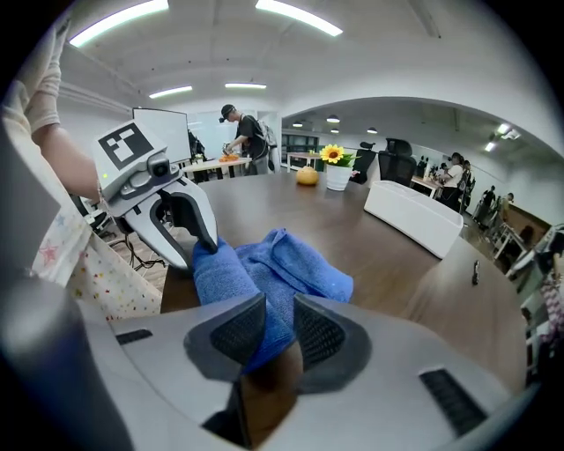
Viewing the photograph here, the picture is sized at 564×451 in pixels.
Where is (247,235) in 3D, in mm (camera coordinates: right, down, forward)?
(-66, 13, 251)

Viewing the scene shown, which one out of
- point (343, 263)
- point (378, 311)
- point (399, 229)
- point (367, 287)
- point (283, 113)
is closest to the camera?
point (378, 311)

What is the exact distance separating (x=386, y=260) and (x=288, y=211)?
9.48 inches

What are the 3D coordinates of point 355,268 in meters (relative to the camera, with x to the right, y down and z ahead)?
(0.114, 0.061, 0.186)

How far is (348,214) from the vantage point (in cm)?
33.8

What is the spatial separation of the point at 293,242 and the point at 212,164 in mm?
1834

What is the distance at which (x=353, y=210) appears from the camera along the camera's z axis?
0.36 meters

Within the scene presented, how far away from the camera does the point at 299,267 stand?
6.34 inches

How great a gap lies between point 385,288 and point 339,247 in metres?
0.10

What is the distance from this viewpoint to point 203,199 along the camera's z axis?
0.16 meters

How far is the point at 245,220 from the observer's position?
298 millimetres

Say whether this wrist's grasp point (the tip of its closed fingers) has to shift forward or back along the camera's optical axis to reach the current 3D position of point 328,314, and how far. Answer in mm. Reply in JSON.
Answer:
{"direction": "back", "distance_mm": 40}

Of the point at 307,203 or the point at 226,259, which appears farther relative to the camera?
the point at 307,203

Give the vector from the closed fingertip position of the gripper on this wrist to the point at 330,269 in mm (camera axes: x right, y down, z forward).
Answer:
(69, -3, 51)

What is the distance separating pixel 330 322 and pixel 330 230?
22.9 cm

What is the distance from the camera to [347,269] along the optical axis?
184mm

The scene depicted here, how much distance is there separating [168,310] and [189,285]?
0.04 metres

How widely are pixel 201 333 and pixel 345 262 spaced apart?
204 mm

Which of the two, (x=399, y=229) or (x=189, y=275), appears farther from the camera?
(x=399, y=229)

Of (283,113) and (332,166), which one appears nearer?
(332,166)

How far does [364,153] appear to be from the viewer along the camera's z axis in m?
2.13

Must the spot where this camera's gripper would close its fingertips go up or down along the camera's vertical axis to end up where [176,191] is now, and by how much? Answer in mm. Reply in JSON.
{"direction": "up", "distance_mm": 101}

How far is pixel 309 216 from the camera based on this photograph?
1.060 ft

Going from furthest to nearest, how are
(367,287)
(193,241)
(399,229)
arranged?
(399,229)
(193,241)
(367,287)

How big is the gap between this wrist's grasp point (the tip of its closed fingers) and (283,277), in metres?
0.05

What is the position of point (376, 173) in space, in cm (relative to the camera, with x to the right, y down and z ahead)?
(177.2, -103.0, 207.0)

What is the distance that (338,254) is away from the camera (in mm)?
213
